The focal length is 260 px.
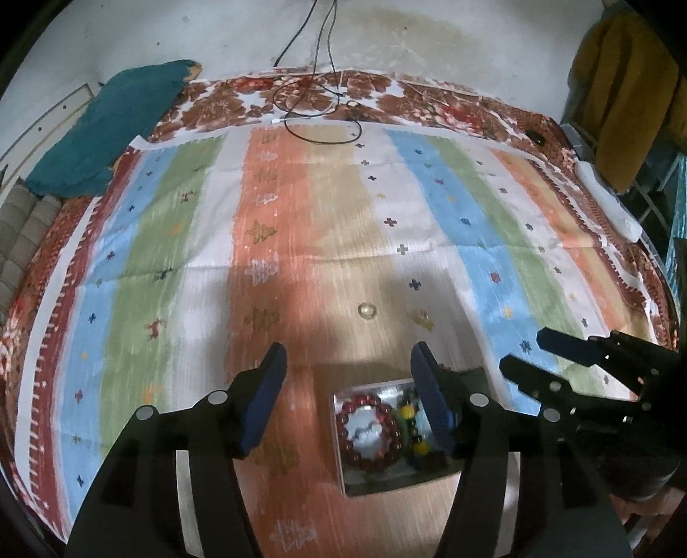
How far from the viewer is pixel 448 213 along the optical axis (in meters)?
0.42

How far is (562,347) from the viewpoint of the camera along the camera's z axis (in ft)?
0.47

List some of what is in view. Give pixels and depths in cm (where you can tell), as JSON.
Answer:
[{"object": "teal cushion", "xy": [112, 129]}, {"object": "red bead bracelet", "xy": [369, 434]}, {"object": "mustard garment", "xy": [627, 86]}, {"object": "striped cloth", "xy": [301, 215], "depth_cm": 37.6}, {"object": "small metal tin", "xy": [344, 468]}, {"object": "small clear ring", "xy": [367, 310]}]

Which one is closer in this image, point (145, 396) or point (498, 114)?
point (145, 396)

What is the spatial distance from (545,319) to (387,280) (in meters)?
0.27

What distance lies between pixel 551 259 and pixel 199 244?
24.12 inches

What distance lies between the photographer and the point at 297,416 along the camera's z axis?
0.22 metres

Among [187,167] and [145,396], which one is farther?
[187,167]

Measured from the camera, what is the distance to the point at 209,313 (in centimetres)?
27.1

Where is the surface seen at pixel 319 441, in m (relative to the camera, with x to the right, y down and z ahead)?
(-0.027, 0.147, 0.215)

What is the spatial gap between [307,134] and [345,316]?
1.408ft

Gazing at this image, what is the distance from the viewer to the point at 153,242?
0.32m

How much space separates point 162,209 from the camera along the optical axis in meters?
0.35

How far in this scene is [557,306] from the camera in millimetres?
345

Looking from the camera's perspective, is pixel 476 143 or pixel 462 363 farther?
pixel 476 143

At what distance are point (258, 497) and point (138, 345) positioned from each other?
0.21m

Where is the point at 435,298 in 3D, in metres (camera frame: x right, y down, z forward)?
(0.111, 0.020, 0.324)

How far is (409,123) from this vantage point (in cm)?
62.9
